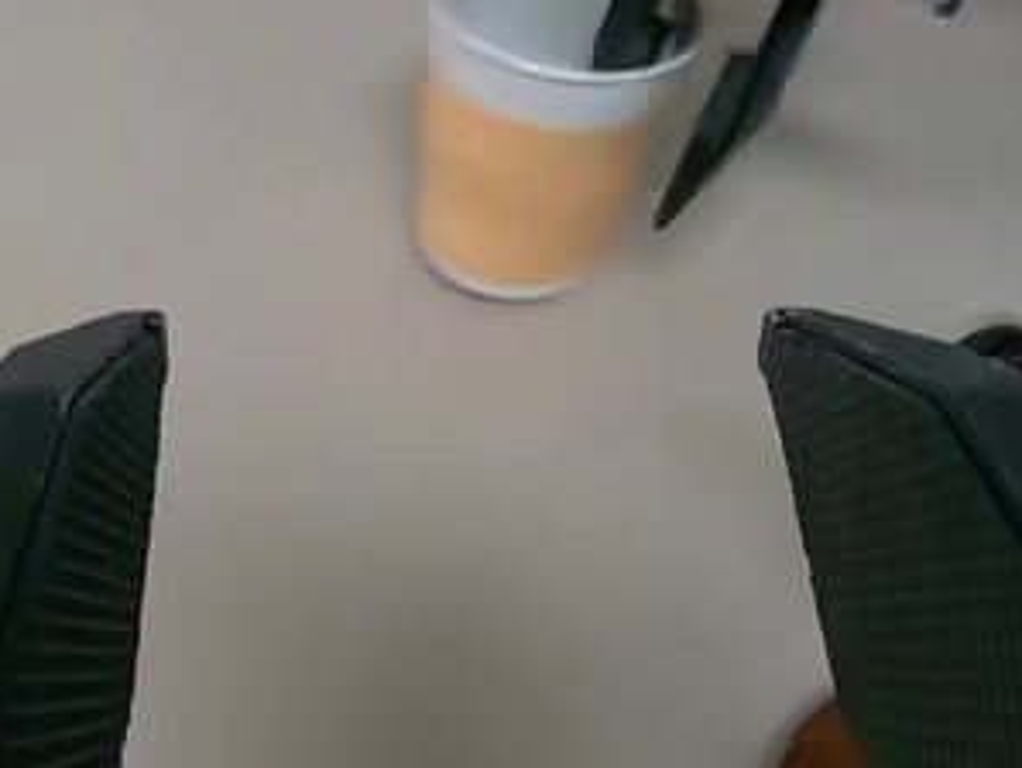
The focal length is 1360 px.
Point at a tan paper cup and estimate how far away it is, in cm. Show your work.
Pixel: (529, 142)
Opposite edges: (422, 107), (648, 119)
Apparent span = sqrt((648 - 422)^2 + (119 - 107)^2) = 226 px
True span: about 5.8 cm
Distance from the camera = focal length * true span / apparent span = 1360 * 5.8 / 226 = 34.9 cm
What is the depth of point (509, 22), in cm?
37.3
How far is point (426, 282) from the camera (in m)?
0.395
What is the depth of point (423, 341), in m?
0.378
